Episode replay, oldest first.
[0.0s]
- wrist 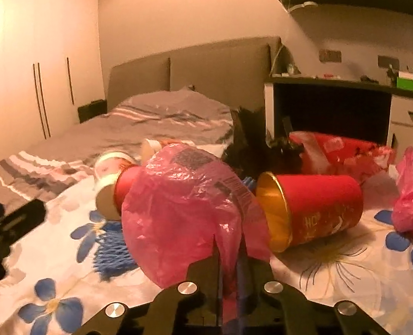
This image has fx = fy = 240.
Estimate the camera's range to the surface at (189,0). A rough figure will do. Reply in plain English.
About 177 cm.
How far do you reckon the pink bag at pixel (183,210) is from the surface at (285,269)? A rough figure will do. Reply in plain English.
approx 11 cm
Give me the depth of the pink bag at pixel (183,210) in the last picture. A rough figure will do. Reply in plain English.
11 cm, roughly.
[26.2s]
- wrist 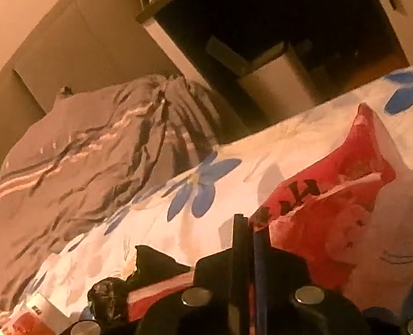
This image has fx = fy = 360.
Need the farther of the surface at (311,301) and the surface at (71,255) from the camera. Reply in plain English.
the surface at (71,255)
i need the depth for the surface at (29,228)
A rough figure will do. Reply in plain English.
Estimated at 125 cm.
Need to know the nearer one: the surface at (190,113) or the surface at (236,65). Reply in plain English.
The surface at (190,113), by the look of it.
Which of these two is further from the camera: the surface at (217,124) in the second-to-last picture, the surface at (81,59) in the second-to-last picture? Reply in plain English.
I think the surface at (81,59) in the second-to-last picture.
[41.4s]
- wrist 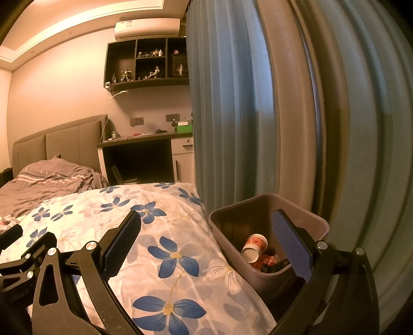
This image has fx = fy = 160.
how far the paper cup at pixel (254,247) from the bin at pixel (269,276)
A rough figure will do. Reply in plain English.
Around 20 cm, point to point.
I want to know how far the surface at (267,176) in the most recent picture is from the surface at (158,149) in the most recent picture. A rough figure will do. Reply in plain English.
About 128 cm, straight-line.
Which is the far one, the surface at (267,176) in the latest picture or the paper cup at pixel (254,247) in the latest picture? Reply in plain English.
I think the surface at (267,176) in the latest picture.
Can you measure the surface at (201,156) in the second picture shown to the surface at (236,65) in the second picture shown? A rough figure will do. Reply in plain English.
roughly 53 cm
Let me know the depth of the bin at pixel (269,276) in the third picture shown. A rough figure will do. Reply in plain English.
The camera is 20 cm from the bin at pixel (269,276) in the third picture shown.
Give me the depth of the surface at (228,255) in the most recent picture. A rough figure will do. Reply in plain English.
Its depth is about 29 cm.
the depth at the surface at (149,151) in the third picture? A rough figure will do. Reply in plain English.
That's 164 cm.
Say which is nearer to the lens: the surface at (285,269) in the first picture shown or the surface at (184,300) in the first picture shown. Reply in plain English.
Going with the surface at (184,300) in the first picture shown.
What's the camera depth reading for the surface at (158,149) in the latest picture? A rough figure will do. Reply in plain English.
The depth is 166 cm.
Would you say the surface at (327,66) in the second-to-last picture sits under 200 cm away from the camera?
Yes
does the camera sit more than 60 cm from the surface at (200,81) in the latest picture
Yes
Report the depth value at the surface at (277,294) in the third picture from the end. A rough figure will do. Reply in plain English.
I'd say 7 cm.
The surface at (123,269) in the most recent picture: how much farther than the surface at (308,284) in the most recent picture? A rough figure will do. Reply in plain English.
Close to 17 cm.
